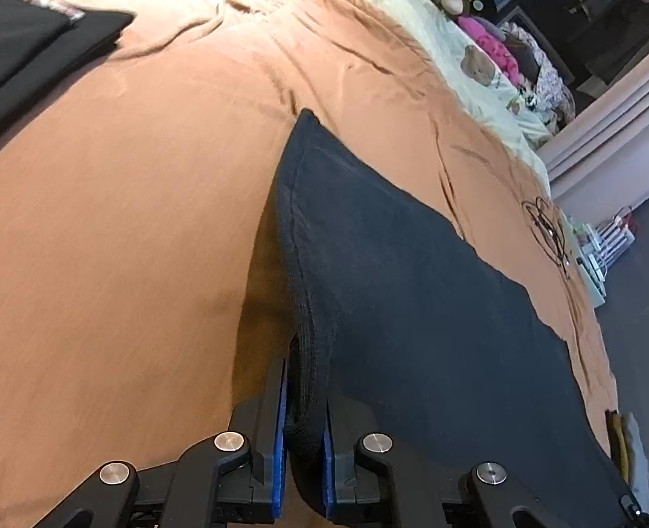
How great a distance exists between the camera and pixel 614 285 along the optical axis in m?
1.567

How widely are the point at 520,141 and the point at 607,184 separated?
0.968 m

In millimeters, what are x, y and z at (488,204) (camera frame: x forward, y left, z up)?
(678, -323, 117)

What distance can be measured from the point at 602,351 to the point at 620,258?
1157mm

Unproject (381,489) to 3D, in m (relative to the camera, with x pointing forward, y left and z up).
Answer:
(0.066, -0.012, -0.046)

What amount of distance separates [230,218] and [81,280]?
0.352 ft

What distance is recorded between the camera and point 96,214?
0.172m

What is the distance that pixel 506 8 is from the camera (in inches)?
71.28

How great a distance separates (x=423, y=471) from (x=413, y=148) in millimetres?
553

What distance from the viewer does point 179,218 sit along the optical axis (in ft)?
0.684

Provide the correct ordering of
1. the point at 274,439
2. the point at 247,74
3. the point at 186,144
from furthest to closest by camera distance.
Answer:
the point at 247,74, the point at 186,144, the point at 274,439

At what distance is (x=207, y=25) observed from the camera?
1.206 ft

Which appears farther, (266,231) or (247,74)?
(247,74)

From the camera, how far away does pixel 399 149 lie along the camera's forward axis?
0.515 metres

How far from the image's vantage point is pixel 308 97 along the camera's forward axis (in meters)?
0.412

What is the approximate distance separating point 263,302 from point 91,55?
0.755ft

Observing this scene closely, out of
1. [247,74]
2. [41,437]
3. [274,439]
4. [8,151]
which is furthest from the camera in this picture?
[247,74]

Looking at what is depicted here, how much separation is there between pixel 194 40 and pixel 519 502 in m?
0.440

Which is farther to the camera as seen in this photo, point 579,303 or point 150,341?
point 579,303

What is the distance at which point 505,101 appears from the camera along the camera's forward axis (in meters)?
1.516

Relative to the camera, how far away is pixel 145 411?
0.142 meters

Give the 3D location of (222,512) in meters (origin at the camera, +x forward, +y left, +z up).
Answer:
(0.061, 0.020, -0.050)

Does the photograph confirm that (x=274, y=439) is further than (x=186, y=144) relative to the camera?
No
